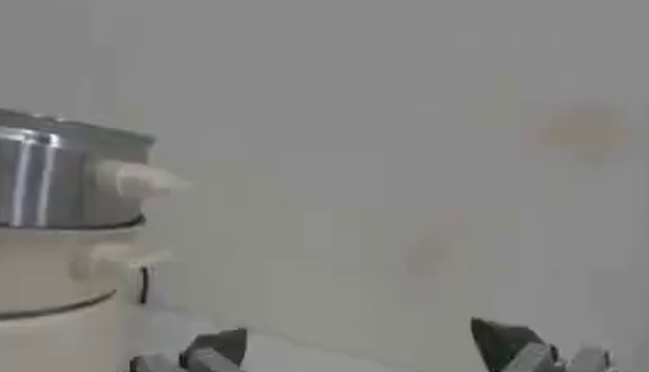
**I'd like to know which is nearer the camera: the spot at pixel (10, 288) or the spot at pixel (294, 191).**
The spot at pixel (10, 288)

**Tell me how far into the scene the spot at pixel (297, 226) sits, measured from the camera. Answer in inches.**
Approximately 27.7 inches

**Report the depth value at the spot at pixel (626, 233). Answer in inches.**
Approximately 24.5 inches

**What's the camera depth reading for the spot at pixel (378, 152) in inches?**
Approximately 26.8 inches

